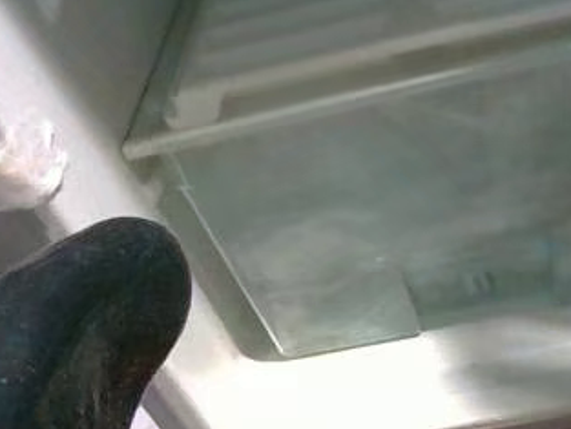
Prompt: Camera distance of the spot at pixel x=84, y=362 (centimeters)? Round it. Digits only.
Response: 7

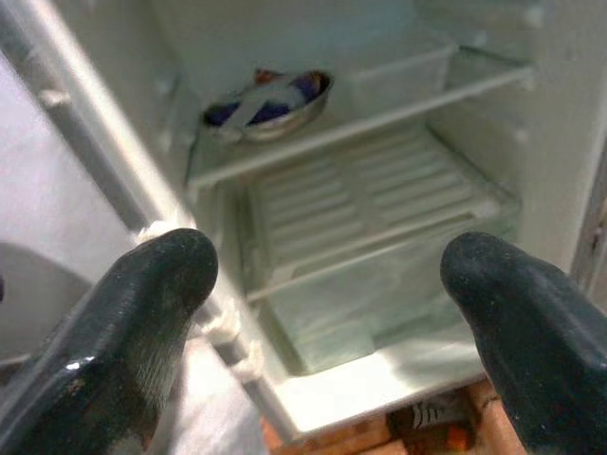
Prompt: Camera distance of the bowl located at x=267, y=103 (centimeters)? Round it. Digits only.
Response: 44

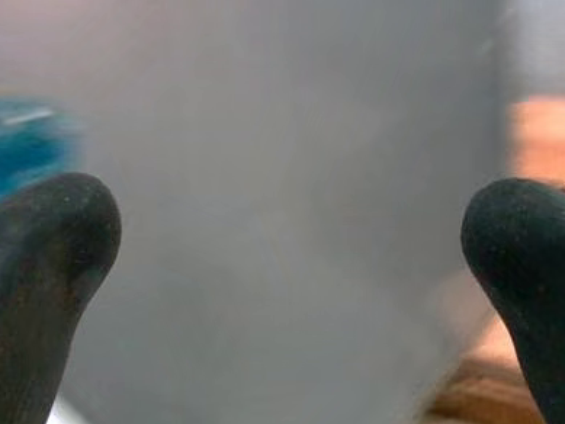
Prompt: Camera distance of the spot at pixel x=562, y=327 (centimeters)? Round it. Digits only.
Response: 8

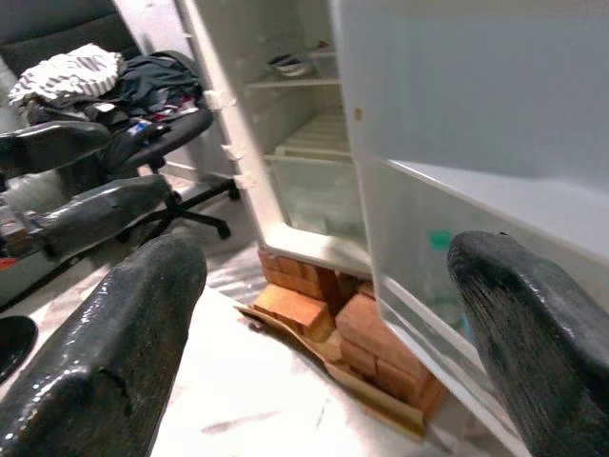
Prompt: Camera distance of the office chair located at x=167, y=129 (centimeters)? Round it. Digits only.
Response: 132

